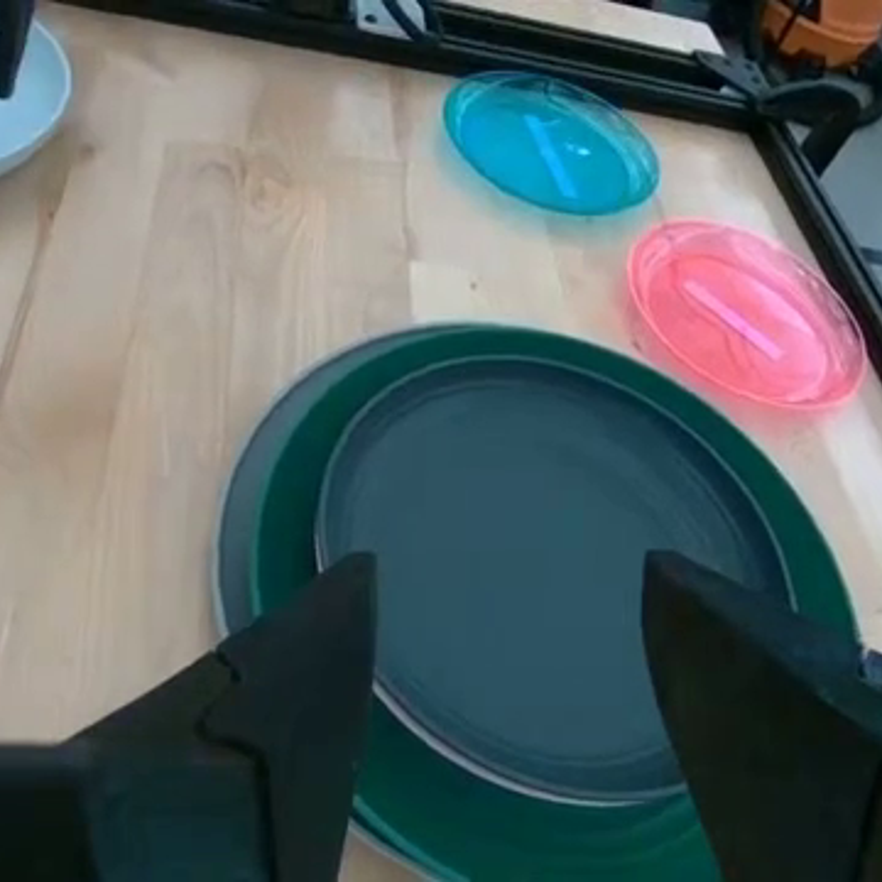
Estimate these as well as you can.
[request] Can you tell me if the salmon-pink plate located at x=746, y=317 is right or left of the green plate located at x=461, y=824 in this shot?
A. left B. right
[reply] B.
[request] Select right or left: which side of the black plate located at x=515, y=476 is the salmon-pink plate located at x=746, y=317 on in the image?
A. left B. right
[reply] B.
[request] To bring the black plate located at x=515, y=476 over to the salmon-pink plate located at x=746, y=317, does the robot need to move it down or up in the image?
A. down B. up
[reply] B.
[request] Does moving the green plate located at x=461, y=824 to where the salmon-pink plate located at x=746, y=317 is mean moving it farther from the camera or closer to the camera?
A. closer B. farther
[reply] B.
